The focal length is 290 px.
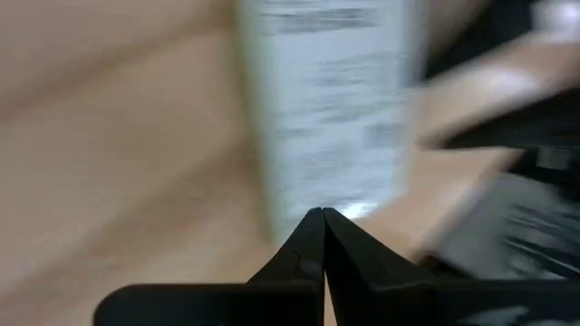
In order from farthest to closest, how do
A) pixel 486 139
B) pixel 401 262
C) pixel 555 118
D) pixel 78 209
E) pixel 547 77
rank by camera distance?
pixel 547 77
pixel 486 139
pixel 555 118
pixel 78 209
pixel 401 262

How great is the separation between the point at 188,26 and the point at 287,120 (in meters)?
0.049

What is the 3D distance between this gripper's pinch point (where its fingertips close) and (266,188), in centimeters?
3.0

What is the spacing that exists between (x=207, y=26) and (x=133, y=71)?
28 millimetres

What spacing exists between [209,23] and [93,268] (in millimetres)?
90

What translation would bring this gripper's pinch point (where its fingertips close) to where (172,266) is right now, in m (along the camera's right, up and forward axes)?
(-0.057, -0.021, 0.006)

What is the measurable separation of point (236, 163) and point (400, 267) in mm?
75

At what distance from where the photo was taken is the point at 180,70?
0.095m

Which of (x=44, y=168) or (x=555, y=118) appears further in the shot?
(x=555, y=118)

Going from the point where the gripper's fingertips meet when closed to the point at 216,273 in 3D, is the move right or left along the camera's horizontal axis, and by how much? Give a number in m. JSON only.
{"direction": "left", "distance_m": 0.044}

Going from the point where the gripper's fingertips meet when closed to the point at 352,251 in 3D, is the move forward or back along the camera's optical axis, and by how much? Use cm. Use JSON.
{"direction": "back", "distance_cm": 3.8}

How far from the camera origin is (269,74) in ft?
0.369

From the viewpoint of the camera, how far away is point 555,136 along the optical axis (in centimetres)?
12.6

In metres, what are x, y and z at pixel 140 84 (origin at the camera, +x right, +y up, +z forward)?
(-0.047, 0.025, 0.089)

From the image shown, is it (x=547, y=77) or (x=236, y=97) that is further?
(x=547, y=77)

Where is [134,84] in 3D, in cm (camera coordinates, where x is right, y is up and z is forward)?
(-4.8, 2.5, 8.9)

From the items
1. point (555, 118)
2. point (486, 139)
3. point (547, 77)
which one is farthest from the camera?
point (547, 77)

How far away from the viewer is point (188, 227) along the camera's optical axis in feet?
0.373

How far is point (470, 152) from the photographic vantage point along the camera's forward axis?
24.4 cm

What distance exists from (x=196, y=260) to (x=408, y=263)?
0.087 metres

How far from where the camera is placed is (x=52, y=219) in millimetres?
87

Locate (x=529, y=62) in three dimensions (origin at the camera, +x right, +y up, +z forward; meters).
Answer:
(0.210, 0.092, 0.256)

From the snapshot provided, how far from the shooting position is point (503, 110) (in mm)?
130

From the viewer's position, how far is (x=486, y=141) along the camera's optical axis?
0.137 meters

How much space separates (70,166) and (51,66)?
2.8 centimetres

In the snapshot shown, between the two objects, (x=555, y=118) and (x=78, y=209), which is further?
(x=555, y=118)

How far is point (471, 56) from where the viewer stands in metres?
0.155
